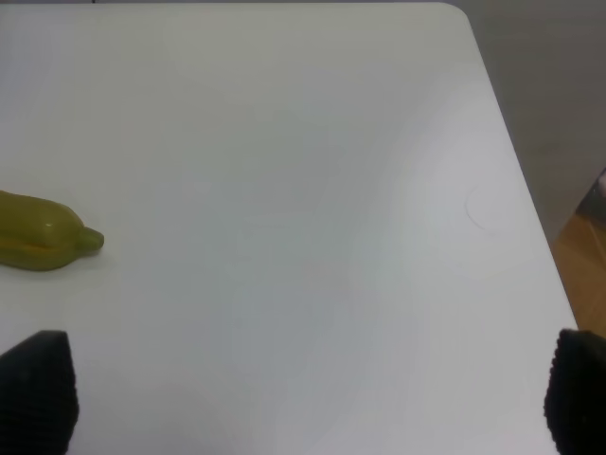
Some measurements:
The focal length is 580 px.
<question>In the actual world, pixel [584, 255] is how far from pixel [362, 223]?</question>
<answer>approx. 49.1 inches</answer>
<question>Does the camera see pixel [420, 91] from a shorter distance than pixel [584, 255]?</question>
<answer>yes</answer>
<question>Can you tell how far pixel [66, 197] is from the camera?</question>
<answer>approx. 19.4 inches</answer>
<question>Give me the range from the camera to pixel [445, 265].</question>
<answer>approx. 17.7 inches</answer>
